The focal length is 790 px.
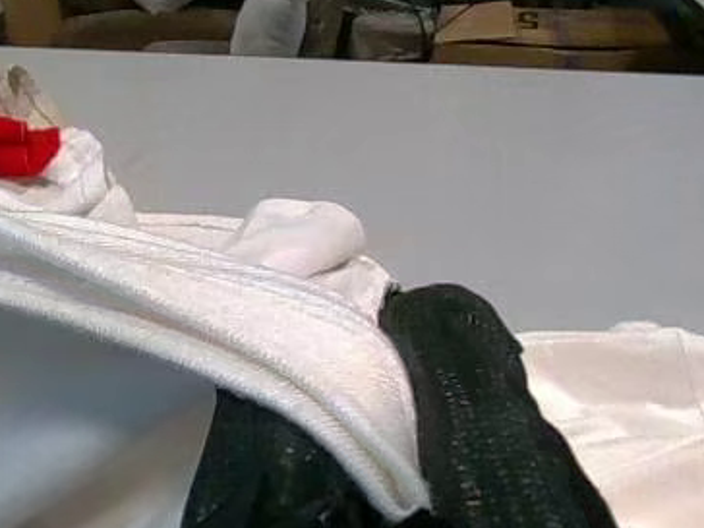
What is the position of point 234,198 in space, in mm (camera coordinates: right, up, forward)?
(-84, 46, 548)

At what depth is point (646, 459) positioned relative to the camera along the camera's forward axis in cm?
30.6

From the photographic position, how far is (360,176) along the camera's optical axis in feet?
1.906

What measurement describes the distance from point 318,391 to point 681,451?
0.279m

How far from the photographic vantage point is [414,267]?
0.469 meters

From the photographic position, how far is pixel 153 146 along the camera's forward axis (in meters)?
0.632

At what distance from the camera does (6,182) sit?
1.674 ft

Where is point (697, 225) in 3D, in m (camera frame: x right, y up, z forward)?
(0.227, 0.025, 0.523)

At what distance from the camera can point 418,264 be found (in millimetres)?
473

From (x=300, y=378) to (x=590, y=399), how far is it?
0.313 meters

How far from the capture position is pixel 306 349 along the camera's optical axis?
70 mm

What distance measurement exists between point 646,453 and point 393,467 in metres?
0.277

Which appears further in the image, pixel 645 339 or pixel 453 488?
pixel 645 339

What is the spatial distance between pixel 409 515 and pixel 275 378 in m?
0.016

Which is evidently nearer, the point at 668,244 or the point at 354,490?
the point at 354,490

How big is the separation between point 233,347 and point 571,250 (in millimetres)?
446

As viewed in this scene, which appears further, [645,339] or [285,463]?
[645,339]

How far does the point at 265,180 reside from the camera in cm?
57.4

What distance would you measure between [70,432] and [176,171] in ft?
1.666

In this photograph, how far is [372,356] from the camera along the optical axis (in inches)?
2.83

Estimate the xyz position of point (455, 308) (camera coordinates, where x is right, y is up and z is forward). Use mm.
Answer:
(10, -4, 78)
